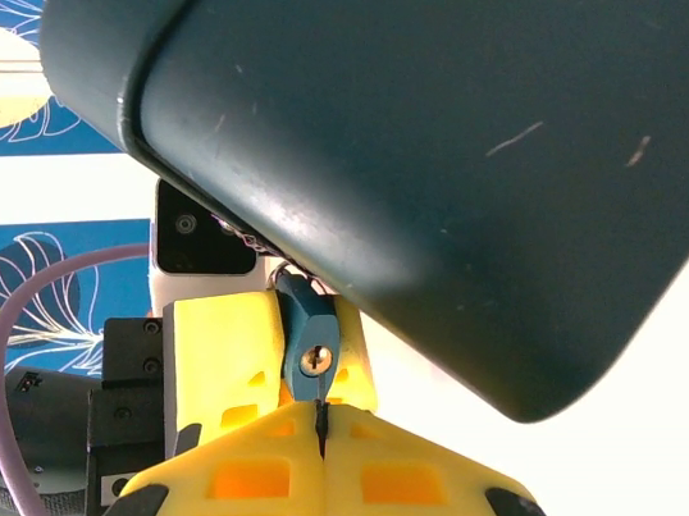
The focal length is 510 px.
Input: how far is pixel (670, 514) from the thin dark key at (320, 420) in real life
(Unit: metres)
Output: About 0.162 meters.
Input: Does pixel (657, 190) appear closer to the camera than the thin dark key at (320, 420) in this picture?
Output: Yes
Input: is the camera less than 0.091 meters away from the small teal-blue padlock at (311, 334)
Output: No
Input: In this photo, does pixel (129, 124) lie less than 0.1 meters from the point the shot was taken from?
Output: Yes
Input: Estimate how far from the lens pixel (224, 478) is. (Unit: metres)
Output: I'd say 0.070 meters.
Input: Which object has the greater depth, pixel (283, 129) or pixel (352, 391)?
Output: The more distant is pixel (352, 391).
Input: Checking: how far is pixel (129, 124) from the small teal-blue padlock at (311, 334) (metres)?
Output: 0.068 meters
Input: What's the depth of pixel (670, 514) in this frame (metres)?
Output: Roughly 0.178 meters.
